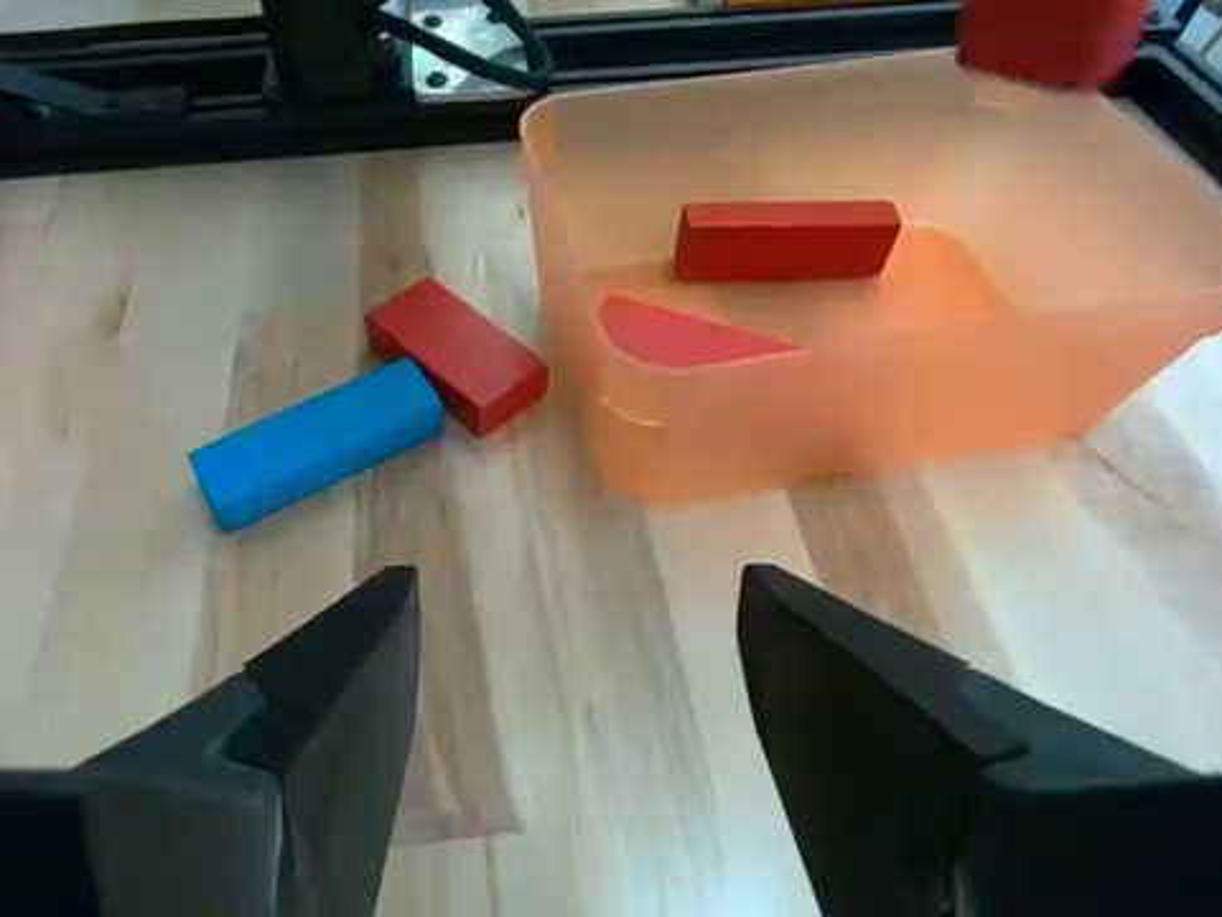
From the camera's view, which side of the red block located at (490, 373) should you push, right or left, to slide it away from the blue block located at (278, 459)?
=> left
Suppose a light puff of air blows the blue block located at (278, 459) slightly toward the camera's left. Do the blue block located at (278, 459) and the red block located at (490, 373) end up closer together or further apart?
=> further apart
